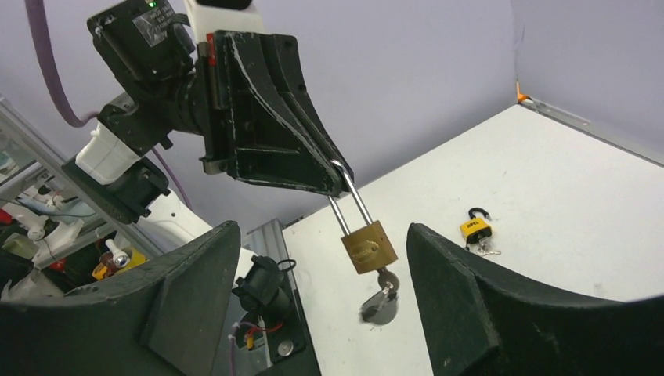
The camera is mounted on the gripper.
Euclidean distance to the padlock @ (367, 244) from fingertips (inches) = 2.3
